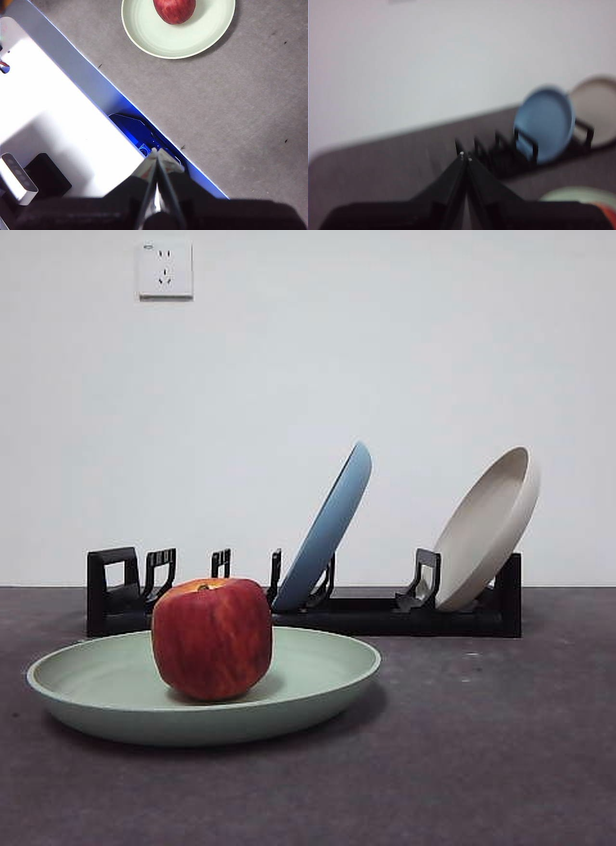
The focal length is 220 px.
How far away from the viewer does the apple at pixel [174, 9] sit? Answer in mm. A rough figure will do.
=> 349 mm
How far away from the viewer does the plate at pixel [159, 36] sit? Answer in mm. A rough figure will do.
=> 407 mm
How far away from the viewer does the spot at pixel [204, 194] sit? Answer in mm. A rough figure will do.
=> 82 mm
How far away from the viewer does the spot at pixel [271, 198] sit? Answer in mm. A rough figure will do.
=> 339 mm
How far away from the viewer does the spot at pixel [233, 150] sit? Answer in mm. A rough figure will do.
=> 358 mm
